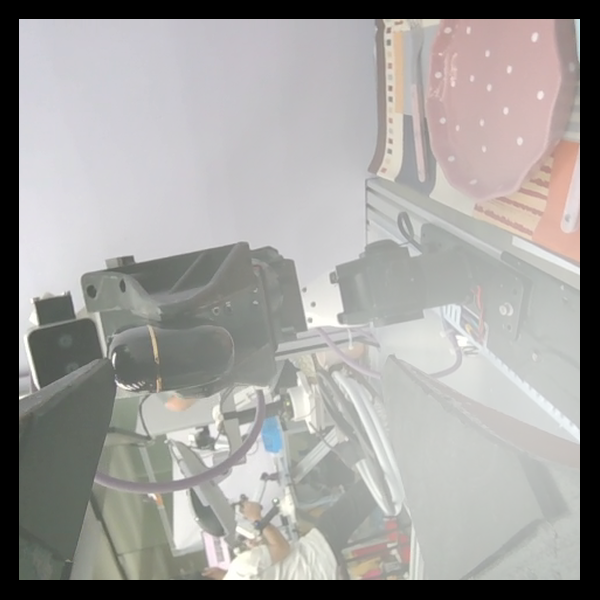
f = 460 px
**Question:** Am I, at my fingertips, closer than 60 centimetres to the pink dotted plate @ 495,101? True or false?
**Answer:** true

